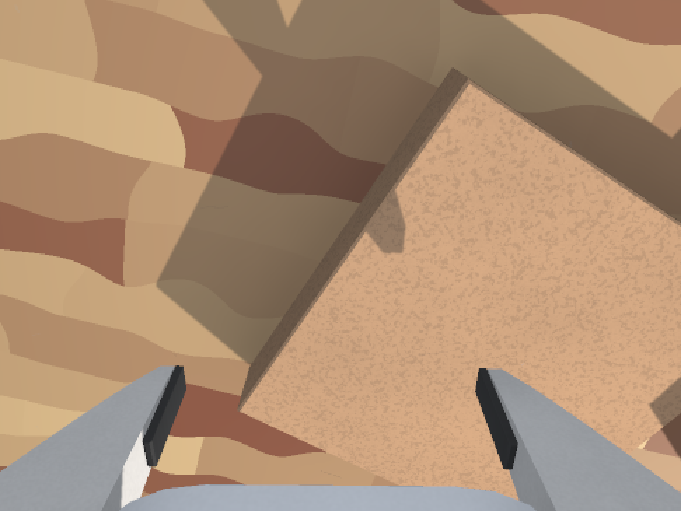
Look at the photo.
Operator: Give the range difference of point (46,321) relative to the box seen at (481,290). I need it in centimetres. Round it. Reply in plain English.
Robot: About 4cm.
Operator: Which is nearer to us in this shot, point (294,293) or point (217,73)? Reply in plain English.
Robot: It's point (217,73).
Operator: Guess how far point (604,336) is from the lens. I need it in centimetres. Round it. Reply in plain English.
Robot: Maybe 16cm.
